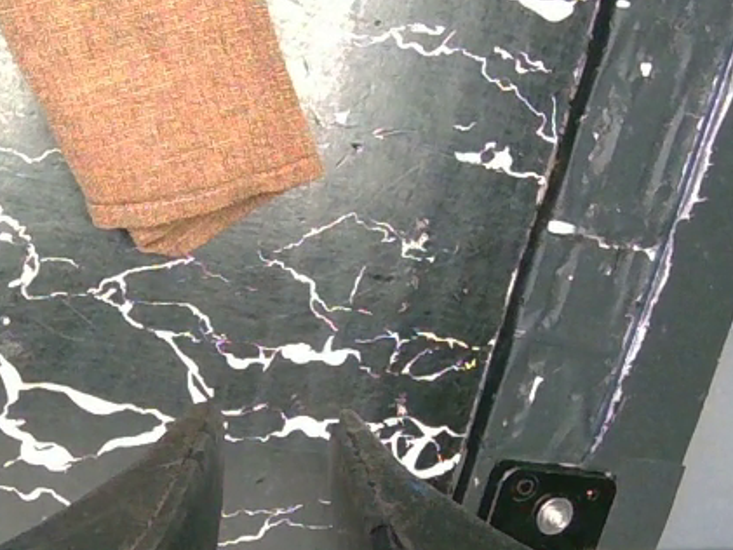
The segment joining the surface at (x=262, y=528) and the surface at (x=697, y=94) has a length of two hundred seventy-six millimetres.
The depth of the surface at (x=265, y=72) is two hundred sixty-five millimetres.
The surface at (x=697, y=94) is at a depth of three hundred sixty-one millimetres.
